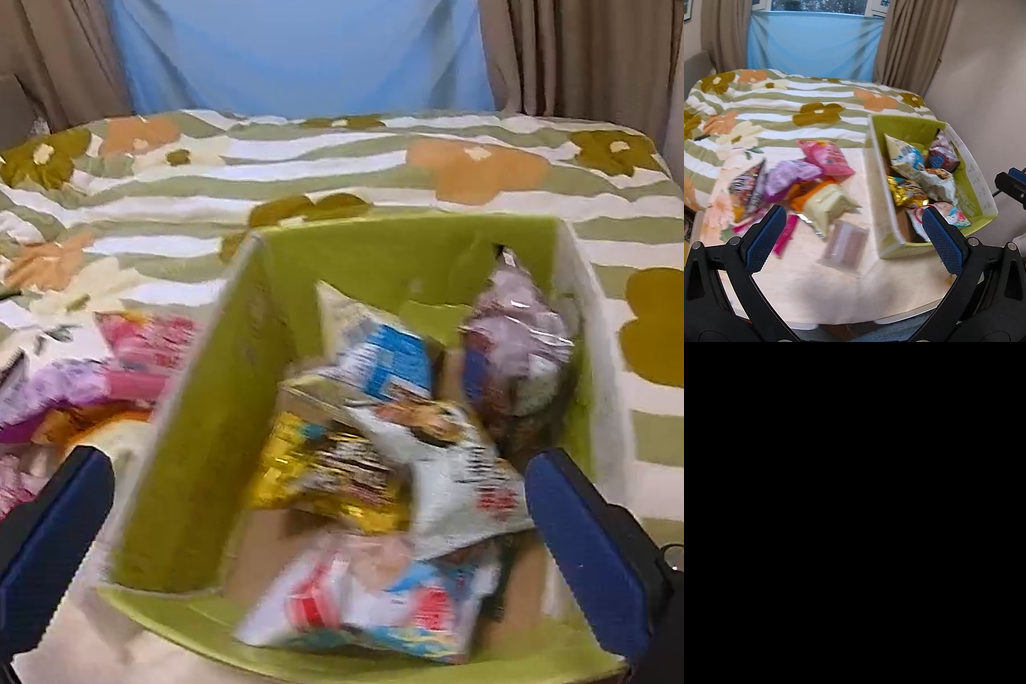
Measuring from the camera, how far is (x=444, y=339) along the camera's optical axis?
1.379ft

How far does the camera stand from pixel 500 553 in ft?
0.895

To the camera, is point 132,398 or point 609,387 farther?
point 132,398

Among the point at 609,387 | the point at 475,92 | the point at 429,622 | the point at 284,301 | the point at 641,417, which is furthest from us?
the point at 475,92

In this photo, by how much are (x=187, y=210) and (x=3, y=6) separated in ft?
3.906

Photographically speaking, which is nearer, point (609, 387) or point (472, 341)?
point (609, 387)

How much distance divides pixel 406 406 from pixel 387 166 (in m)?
0.798

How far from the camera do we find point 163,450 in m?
0.267

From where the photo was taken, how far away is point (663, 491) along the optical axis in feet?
1.571

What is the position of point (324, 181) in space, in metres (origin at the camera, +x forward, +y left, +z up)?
(0.992, 0.035, 0.338)

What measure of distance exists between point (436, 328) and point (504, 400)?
0.152 metres

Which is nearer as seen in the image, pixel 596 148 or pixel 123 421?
pixel 123 421

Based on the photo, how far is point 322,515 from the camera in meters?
0.328

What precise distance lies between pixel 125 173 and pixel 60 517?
4.260 ft

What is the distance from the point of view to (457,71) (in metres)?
1.336

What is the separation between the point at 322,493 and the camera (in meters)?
0.305

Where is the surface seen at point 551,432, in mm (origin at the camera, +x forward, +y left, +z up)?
(331, -152, -67)

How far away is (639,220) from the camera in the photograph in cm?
77.5

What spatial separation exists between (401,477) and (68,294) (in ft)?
2.958

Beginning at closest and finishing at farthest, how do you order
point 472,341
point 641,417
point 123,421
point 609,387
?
point 609,387 < point 472,341 < point 123,421 < point 641,417

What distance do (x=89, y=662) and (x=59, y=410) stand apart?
21.1cm

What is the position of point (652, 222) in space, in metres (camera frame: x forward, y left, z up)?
(0.761, -0.583, 0.211)

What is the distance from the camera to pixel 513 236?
14.09 inches
